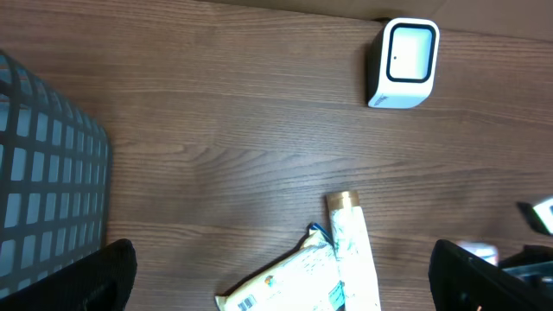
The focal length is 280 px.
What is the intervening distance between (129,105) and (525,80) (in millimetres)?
713

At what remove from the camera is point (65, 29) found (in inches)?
17.79

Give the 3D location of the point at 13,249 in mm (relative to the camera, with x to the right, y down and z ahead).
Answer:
(-207, 73, 217)

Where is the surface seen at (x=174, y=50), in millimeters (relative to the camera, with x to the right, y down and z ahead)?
(-174, -176, 465)

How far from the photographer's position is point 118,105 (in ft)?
1.458

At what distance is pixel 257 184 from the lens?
45.1 cm

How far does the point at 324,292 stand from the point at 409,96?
0.321 metres

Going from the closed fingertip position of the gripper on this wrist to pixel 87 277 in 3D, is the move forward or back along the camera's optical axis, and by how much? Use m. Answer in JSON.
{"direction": "back", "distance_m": 0.025}

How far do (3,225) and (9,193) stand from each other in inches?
0.93

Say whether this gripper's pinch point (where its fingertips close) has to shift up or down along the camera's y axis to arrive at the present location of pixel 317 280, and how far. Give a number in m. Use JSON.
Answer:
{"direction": "down", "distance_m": 0.143}

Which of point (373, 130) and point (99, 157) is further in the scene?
point (373, 130)

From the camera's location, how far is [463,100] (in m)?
0.506

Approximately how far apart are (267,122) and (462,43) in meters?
0.399

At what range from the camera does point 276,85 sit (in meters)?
0.475

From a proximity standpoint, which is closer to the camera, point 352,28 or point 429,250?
point 429,250

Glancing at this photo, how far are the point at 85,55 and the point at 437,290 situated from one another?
1.811 feet

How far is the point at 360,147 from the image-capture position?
1.561ft

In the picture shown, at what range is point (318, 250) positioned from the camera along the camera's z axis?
418mm

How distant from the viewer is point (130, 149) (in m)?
0.438

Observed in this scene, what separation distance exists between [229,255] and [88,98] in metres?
0.334

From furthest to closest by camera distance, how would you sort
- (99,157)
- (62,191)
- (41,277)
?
(99,157) > (62,191) > (41,277)

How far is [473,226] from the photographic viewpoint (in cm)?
47.8

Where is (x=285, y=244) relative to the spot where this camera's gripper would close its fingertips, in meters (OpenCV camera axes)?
(0.012, 0.105, 0.348)

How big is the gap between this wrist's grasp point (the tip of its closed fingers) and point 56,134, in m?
0.284

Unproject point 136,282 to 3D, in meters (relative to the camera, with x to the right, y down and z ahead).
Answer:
(-0.212, 0.187, 0.414)

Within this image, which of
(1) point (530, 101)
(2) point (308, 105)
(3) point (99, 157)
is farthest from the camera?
(1) point (530, 101)
